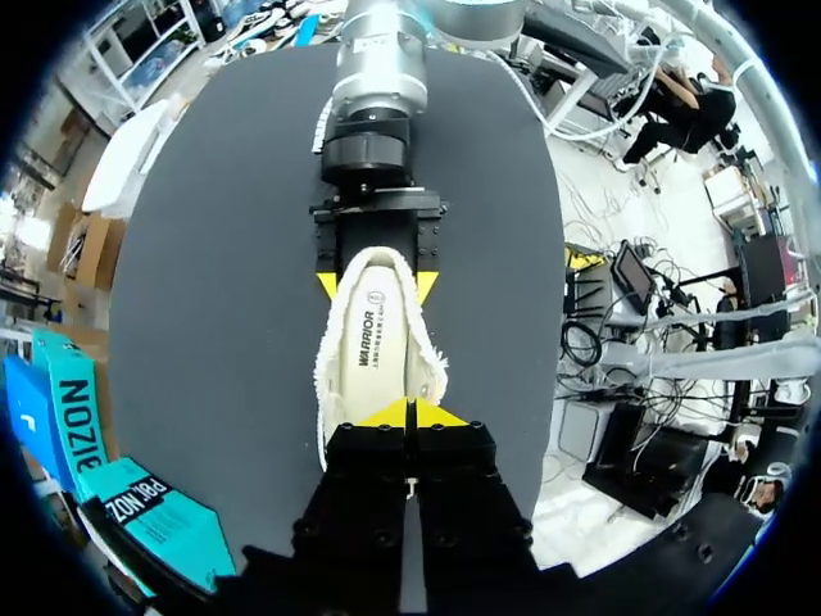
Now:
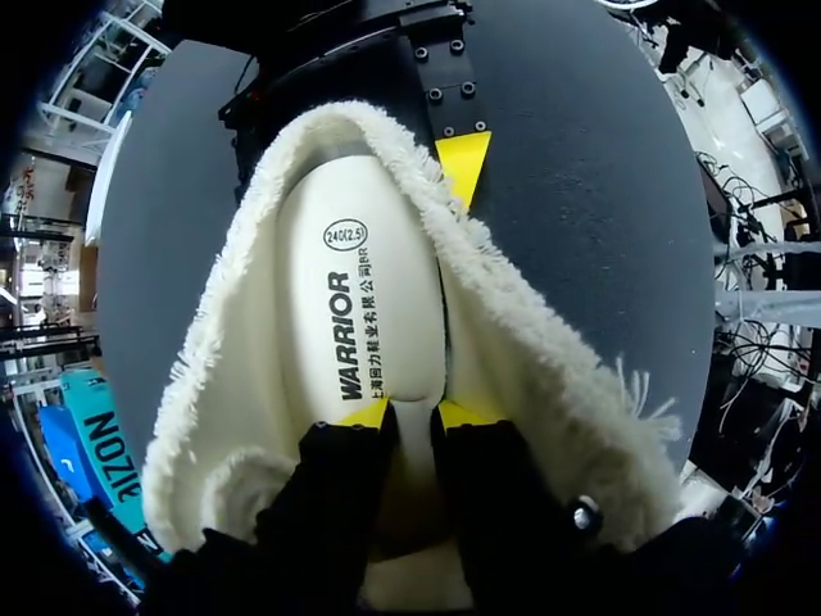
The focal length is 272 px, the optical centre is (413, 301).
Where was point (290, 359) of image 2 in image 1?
[343, 342]
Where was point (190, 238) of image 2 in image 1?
[261, 267]
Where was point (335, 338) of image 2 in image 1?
[364, 336]
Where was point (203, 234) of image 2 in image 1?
[274, 268]
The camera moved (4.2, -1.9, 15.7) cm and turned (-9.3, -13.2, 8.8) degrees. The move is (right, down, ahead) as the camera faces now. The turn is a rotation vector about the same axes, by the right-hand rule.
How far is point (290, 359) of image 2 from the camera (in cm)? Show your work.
Same point in image 1: (343, 342)
Lens distortion: too large to triangulate
Depth by eye ≈ 9.2 cm
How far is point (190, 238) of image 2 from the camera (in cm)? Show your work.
Same point in image 1: (261, 267)
Lens distortion: too large to triangulate
Depth by eye ≈ 13.8 cm
